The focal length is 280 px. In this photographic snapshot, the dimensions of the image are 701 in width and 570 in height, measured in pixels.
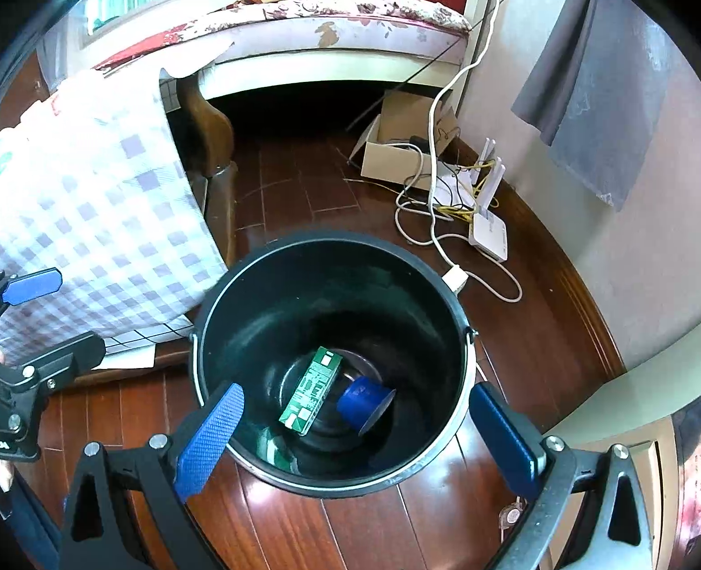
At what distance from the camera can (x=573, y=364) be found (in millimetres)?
457

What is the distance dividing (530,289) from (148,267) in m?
0.711

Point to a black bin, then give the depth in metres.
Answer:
(333, 247), 0.279 metres

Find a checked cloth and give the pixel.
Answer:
(92, 229)

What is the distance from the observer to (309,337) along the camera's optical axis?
38.1cm

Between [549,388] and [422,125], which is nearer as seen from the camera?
[549,388]

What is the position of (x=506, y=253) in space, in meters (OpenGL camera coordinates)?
(0.380, 0.082, -0.593)

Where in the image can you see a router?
(489, 233)

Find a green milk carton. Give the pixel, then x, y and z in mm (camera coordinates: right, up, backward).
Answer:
(311,394), at (-54, -151, -357)

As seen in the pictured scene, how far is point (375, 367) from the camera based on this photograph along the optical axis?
0.394m

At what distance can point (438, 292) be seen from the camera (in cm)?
24.6

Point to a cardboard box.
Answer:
[383, 161]

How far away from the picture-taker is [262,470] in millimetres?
148

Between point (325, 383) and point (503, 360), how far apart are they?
34.6 cm

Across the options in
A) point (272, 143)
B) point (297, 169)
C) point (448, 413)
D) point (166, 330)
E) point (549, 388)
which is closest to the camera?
point (448, 413)

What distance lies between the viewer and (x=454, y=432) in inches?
6.75

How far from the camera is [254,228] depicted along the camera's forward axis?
1.984 ft

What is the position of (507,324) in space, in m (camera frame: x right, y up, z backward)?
(0.330, -0.079, -0.505)

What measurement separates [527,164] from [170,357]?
91.4cm

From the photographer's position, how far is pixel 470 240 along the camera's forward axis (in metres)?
0.589

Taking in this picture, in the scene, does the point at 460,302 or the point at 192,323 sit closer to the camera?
the point at 192,323

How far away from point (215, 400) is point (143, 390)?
1.551 feet

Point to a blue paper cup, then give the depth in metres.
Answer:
(363, 401), 0.332 metres
